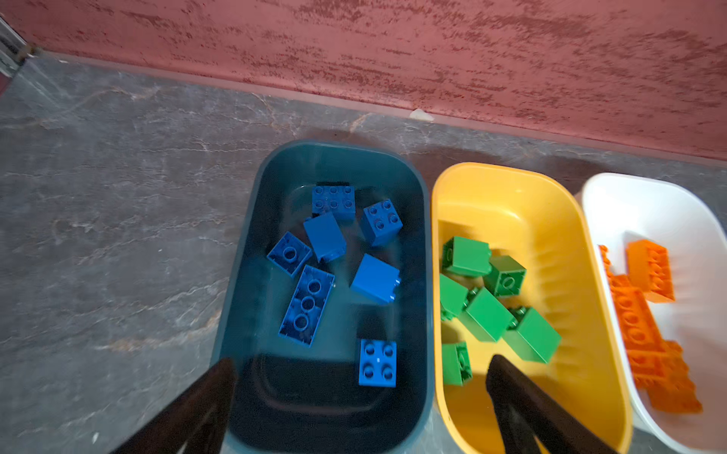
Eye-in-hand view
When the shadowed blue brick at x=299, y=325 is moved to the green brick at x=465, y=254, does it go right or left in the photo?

right

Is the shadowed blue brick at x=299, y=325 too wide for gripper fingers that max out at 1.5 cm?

Yes

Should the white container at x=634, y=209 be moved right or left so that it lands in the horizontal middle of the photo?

left

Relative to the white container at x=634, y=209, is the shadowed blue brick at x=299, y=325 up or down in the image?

down

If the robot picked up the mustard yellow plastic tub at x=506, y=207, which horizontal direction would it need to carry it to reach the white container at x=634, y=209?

right

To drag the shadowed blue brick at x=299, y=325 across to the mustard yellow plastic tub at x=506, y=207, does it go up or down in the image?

up

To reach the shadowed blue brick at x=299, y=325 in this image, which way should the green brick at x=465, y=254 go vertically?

down

